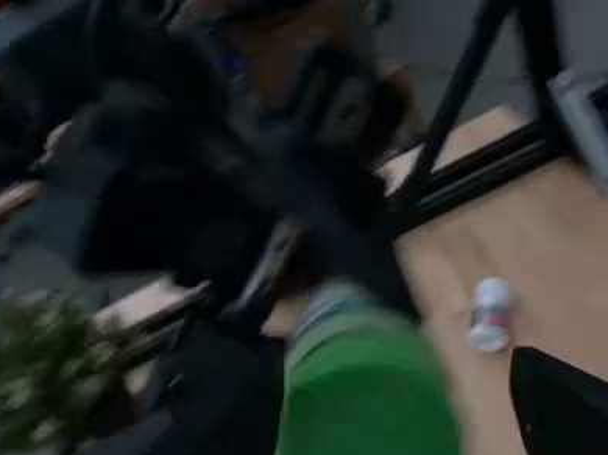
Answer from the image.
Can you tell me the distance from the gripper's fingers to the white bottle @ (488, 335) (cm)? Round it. 38 centimeters.
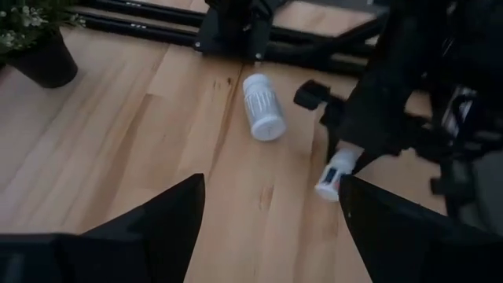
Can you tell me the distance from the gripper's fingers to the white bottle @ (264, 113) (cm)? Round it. 25 centimeters.
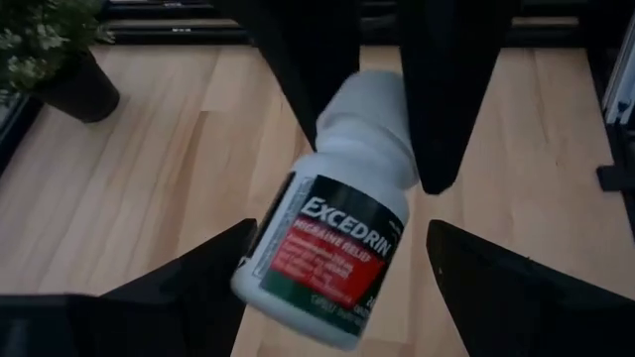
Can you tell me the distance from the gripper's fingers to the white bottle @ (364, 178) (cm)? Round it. 5 centimeters.
